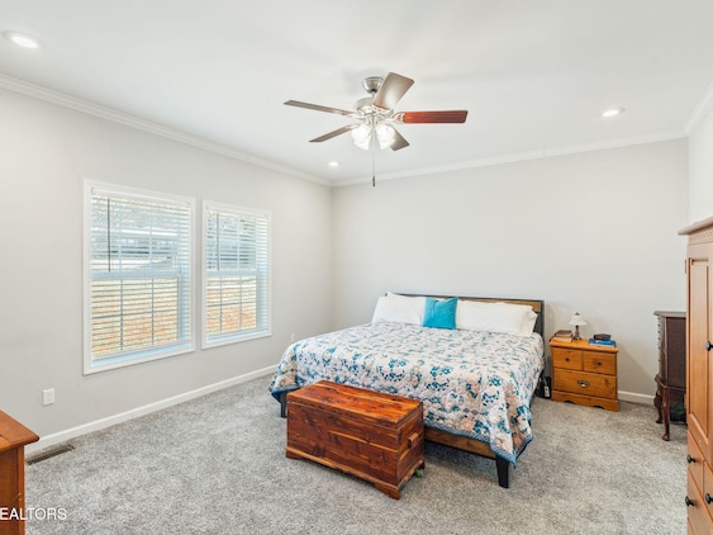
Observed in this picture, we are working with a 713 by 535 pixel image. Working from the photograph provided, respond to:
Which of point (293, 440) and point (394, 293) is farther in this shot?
point (394, 293)

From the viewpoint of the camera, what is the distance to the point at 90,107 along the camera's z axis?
3.05 metres

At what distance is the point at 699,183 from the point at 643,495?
260cm

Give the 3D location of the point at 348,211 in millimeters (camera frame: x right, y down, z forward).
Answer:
(-113, -852, 5670)

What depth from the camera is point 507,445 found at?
2245 millimetres

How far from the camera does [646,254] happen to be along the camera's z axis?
12.2ft

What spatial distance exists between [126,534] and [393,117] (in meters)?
2.87

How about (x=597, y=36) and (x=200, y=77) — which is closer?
(x=597, y=36)

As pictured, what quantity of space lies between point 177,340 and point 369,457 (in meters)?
2.44

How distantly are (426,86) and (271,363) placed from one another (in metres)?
3.63

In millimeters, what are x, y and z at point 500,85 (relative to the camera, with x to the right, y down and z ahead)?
(1039, -1308, 2699)

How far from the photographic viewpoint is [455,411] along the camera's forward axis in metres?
2.50

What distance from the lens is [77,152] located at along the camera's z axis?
119 inches

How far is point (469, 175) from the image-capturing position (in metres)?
4.68

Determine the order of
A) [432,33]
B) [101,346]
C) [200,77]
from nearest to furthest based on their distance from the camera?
[432,33] < [200,77] < [101,346]

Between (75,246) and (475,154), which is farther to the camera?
(475,154)

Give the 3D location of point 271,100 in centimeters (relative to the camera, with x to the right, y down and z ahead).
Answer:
(-67, -132, 297)

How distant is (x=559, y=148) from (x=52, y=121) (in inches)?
185

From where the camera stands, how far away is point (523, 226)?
4.34 meters

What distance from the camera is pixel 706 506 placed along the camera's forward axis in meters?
1.19

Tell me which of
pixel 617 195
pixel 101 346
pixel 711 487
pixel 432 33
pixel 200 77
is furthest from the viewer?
pixel 617 195

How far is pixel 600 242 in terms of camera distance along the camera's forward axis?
3931 millimetres

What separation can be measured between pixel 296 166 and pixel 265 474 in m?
3.62
